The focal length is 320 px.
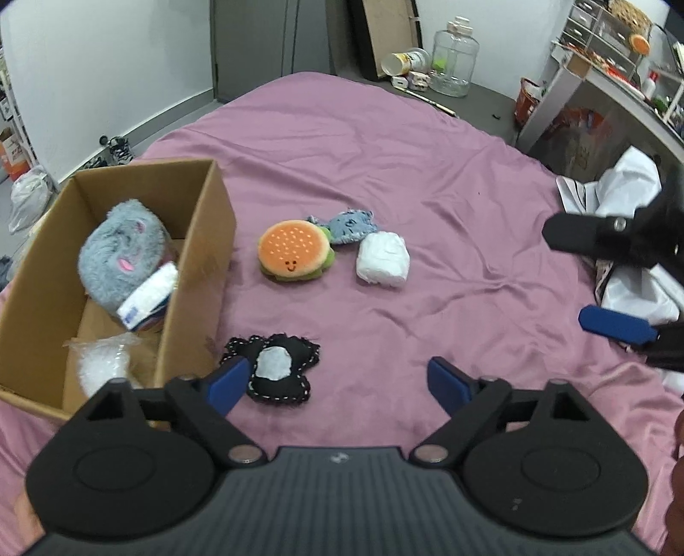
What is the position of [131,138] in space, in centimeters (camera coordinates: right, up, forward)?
(-90.8, 64.6, 106.8)

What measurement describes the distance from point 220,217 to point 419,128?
1.215ft

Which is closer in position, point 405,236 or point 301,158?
point 405,236

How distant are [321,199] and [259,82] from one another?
4.090ft

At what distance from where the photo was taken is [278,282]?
0.269 m

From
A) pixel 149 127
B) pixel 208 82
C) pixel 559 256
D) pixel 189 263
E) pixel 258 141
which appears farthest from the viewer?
pixel 208 82

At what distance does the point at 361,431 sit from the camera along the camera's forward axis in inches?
8.03

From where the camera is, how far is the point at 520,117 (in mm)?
606

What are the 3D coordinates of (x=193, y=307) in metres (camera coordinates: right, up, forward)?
(-0.088, -0.014, 0.179)

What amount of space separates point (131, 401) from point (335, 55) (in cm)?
76.7

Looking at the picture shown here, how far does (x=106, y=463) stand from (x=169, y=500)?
19mm

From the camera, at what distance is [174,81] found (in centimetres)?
110.2

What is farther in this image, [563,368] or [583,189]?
[583,189]

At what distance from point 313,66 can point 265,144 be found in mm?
939

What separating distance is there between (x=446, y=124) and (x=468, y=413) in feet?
1.711

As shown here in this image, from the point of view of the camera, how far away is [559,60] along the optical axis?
402 mm

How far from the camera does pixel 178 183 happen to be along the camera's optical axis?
0.226 m

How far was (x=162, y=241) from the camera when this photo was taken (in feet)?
0.701

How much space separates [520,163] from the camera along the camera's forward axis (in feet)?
1.386

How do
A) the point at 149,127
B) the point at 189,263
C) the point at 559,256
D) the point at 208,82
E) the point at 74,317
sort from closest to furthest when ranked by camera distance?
the point at 189,263, the point at 74,317, the point at 559,256, the point at 149,127, the point at 208,82

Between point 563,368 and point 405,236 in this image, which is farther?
point 405,236

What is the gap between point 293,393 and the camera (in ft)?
0.676

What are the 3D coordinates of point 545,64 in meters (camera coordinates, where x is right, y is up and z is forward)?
(0.610, 0.651, 0.611)
